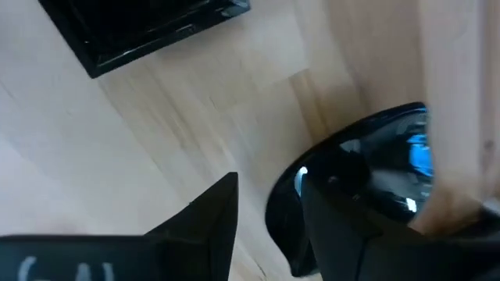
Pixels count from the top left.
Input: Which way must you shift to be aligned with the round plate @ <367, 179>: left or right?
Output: right
